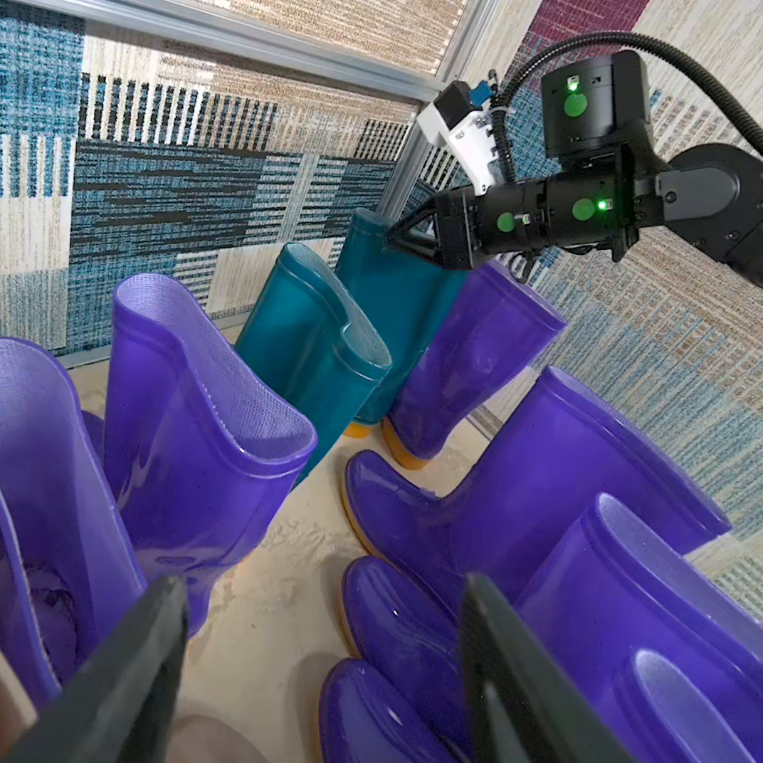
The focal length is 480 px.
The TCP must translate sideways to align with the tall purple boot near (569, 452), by 0.218 m to the right.
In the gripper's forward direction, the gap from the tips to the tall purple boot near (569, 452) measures 0.271 m.
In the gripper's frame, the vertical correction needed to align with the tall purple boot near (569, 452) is 0.197 m down.
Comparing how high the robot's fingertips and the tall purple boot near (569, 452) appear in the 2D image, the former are lower.
